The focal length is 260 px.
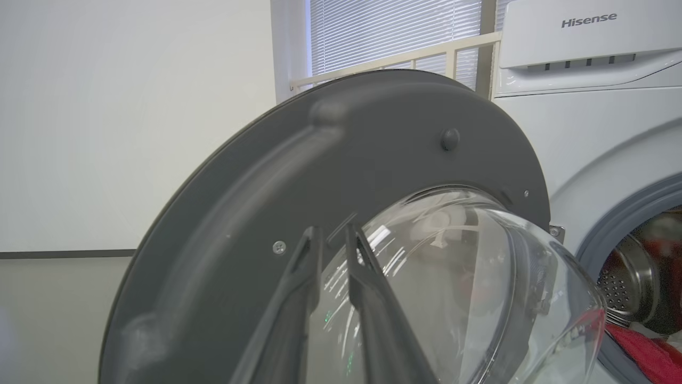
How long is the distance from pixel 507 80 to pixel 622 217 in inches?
8.27

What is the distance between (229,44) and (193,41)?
0.15m

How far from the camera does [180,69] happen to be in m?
1.08

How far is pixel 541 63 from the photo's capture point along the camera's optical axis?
299mm

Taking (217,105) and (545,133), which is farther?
(217,105)

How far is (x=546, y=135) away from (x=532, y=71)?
8.0 cm

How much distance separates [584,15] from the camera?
26.5cm

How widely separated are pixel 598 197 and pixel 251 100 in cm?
118.2

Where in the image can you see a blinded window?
(394, 32)

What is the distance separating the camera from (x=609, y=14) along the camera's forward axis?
251mm

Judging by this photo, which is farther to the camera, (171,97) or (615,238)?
(171,97)

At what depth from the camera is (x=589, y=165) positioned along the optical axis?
0.29 m

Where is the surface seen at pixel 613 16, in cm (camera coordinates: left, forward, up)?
(-28.5, 25.0, 17.6)

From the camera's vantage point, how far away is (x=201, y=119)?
114.3cm

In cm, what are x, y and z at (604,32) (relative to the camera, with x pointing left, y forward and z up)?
(-27.9, 25.5, 16.1)

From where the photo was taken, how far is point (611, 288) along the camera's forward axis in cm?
32.1

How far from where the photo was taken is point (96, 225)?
115.0 centimetres
